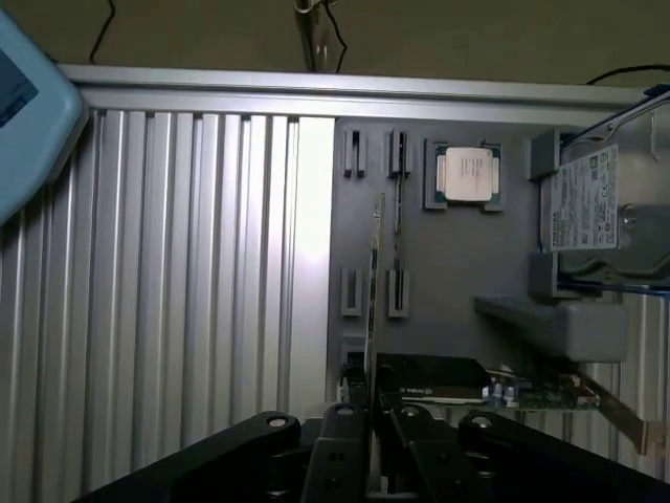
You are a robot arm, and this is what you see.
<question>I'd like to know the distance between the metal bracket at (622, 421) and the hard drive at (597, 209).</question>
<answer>about 12.5 cm</answer>
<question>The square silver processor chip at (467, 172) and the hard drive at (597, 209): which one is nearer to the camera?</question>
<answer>the hard drive</answer>
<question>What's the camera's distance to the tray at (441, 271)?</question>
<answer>about 33.2 cm</answer>
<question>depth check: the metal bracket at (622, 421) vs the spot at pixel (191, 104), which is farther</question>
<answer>the spot at pixel (191, 104)</answer>
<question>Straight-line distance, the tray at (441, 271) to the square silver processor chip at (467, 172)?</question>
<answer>about 8.1 cm</answer>
